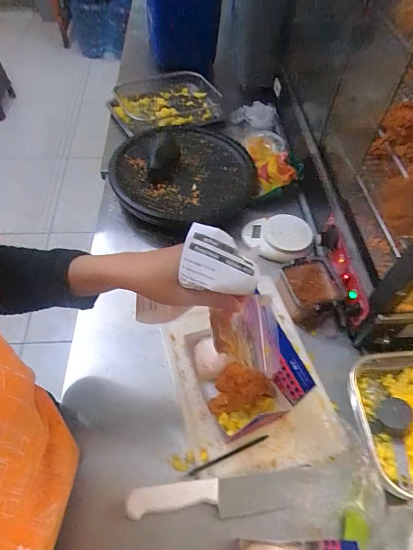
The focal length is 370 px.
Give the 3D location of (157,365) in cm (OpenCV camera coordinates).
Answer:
(-8.8, 16.1, 65.2)

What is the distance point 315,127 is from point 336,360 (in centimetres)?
59.8

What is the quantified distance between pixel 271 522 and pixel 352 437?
0.174 meters

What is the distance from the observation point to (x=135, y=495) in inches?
19.88

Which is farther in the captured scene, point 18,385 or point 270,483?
point 270,483

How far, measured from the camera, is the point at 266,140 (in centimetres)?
101.9

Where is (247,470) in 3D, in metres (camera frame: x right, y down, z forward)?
(0.062, 0.294, 0.550)

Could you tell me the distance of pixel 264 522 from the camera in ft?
1.730

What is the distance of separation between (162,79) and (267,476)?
1171 millimetres

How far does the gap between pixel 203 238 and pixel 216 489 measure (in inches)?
15.77

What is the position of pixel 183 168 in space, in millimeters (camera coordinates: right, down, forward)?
(-60, -272, 937)

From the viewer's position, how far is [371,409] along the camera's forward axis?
0.616 m

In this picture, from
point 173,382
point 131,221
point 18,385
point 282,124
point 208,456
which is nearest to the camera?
point 18,385

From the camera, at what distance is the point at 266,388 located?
59.9 centimetres

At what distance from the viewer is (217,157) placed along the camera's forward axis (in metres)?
0.935

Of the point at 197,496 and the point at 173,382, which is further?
the point at 173,382

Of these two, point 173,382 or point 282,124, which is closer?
point 173,382

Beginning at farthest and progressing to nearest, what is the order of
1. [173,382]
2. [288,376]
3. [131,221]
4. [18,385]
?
[131,221] > [173,382] > [288,376] > [18,385]

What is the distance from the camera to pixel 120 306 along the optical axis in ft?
2.204

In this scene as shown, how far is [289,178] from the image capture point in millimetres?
893

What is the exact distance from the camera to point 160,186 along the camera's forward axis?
2.810ft

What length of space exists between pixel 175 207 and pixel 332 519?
628 millimetres

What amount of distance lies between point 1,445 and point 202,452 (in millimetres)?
352
